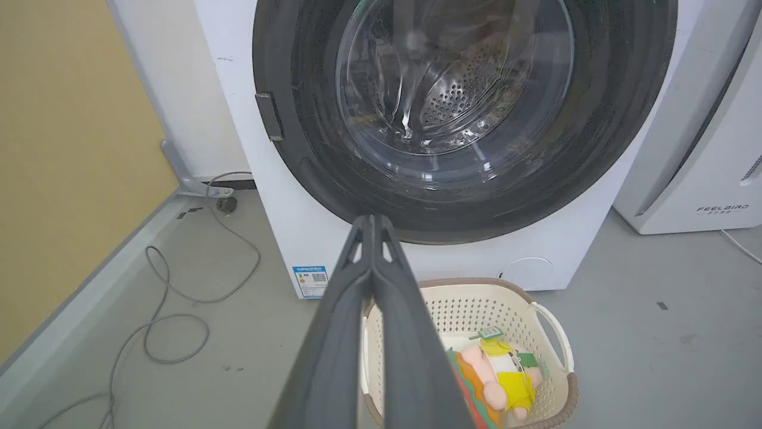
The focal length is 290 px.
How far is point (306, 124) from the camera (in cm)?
39.1
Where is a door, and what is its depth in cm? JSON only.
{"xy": [297, 149], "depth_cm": 40.5}
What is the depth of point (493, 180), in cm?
44.5
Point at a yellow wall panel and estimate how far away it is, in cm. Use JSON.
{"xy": [65, 167], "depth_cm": 66.8}
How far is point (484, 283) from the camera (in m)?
0.53
